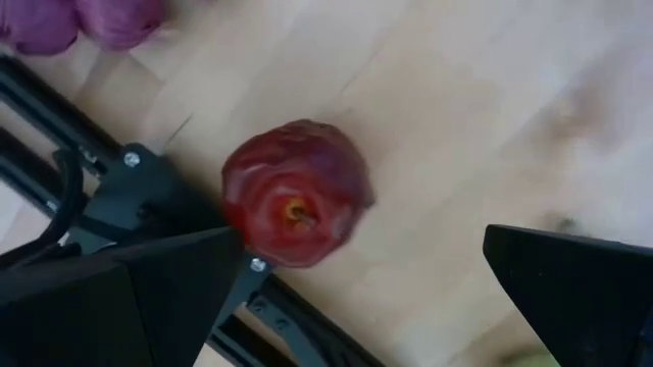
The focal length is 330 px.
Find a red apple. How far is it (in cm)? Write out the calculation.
Location: (296, 194)
Edge pixels: (256, 135), (337, 247)
Size in pixels = sqrt((337 - 256)**2 + (247 - 135)**2) = 138 px
Physical size ~ 6.6 cm
Distance from the camera = focal length * physical size / size in pixels = 330 * 6.6 / 138 = 15.8 cm
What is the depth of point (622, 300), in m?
0.066
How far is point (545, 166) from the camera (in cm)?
20.1
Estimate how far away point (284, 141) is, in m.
0.154
